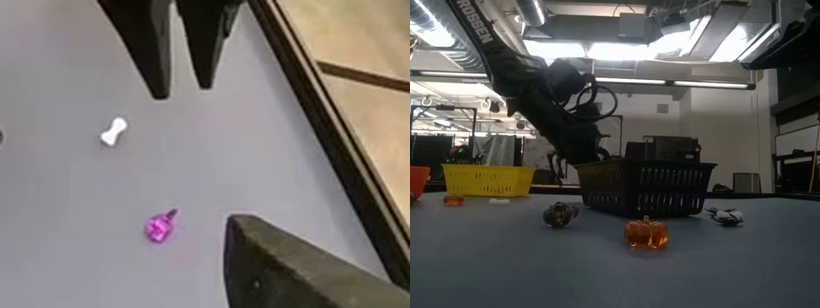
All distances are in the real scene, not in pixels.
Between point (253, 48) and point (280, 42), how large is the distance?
0.088 ft

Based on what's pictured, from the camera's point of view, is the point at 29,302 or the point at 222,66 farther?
the point at 222,66

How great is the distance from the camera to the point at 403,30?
3.234m

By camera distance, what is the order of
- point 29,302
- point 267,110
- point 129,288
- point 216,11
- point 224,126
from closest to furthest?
1. point 29,302
2. point 129,288
3. point 216,11
4. point 224,126
5. point 267,110

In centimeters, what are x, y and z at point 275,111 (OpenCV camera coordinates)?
(5.2, -3.4, 56.5)

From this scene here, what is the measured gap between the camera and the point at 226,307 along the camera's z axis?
1.312 ft

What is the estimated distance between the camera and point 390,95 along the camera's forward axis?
2.722 m

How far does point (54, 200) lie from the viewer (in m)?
0.378

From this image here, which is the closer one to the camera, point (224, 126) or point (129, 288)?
point (129, 288)

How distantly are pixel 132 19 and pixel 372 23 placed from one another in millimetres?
2843

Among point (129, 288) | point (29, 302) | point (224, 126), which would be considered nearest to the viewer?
point (29, 302)

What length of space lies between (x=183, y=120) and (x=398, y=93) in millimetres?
2393

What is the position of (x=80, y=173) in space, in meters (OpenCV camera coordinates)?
(-0.075, 0.012, 0.403)

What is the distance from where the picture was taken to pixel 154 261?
1.283 ft

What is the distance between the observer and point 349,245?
0.501 meters

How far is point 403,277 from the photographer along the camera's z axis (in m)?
0.494

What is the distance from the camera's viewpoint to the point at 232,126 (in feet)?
1.709

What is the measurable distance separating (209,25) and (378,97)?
229.9 cm

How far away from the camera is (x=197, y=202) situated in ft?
1.458

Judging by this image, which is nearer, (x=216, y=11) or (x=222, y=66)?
(x=216, y=11)

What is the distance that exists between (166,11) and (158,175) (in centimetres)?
10.8

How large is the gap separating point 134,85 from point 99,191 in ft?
0.370

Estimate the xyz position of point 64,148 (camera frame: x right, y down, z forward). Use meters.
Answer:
(-0.086, -0.003, 0.408)
